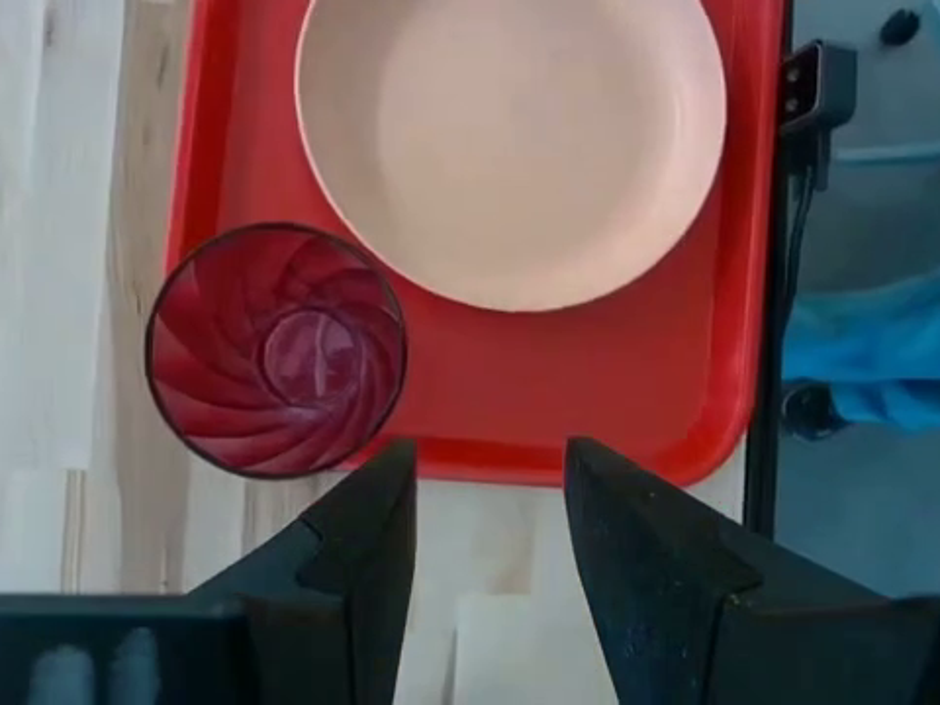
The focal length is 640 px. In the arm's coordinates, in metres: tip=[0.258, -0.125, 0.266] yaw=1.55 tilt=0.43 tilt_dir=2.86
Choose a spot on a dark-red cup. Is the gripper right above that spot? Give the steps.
Dark-red cup: pixel (277, 329)
Spot straight below the gripper: (406, 422)
Gap right in the picture ~ -0.057 m
Gap up in the picture ~ 0.039 m
Picture right, in the arm's axes = (cos(yaw), sin(yaw)) = (cos(1.55), sin(1.55)) = (0.021, 1.000)
Picture up, in the arm's axes = (-sin(yaw), cos(yaw)) = (-1.000, 0.021)
Move = gap right * picture right + gap up * picture up = -0.057 * (0.021, 1.000) + 0.039 * (-1.000, 0.021) = (-0.040, -0.056) m
Goal = tip + move = (0.258, -0.125) + (-0.040, -0.056) = (0.218, -0.181) m
Length of the move = sqrt((-0.040)**2 + (-0.056)**2) = 0.069 m
Lined up (within 0.02 m)? 0.069 >= 0.02, so no
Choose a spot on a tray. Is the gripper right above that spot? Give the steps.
Tray: pixel (621, 371)
Spot straight below the gripper: (406, 422)
Gap right in the picture ~ 0.138 m
Gap up in the picture ~ 0.032 m
Picture right, in the arm's axes = (cos(yaw), sin(yaw)) = (cos(1.55), sin(1.55)) = (0.021, 1.000)
Picture up, in the arm's axes = (-sin(yaw), cos(yaw)) = (-1.000, 0.021)
Move = gap right * picture right + gap up * picture up = 0.138 * (0.021, 1.000) + 0.032 * (-1.000, 0.021) = (-0.029, 0.139) m
Goal = tip + move = (0.258, -0.125) + (-0.029, 0.139) = (0.229, 0.014) m
Length of the move = sqrt((-0.029)**2 + 0.139**2) = 0.142 m
Lined up (within 0.02 m)? 0.142 >= 0.02, so no
